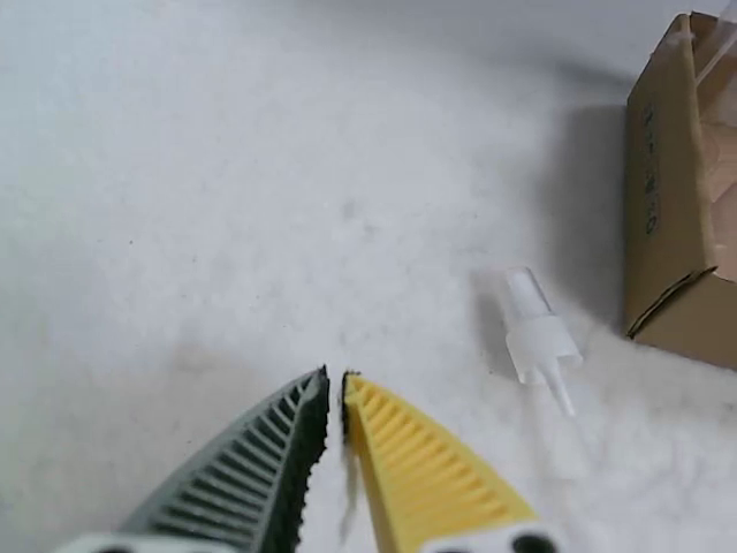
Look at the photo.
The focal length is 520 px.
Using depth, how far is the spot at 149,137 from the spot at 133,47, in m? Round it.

roughly 0.07 m

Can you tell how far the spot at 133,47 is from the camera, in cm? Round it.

roughly 27 cm

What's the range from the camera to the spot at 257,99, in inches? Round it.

roughly 10 in

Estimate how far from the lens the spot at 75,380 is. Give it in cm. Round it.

roughly 18 cm

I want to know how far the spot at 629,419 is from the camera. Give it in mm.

roughly 190 mm

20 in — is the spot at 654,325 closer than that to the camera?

yes

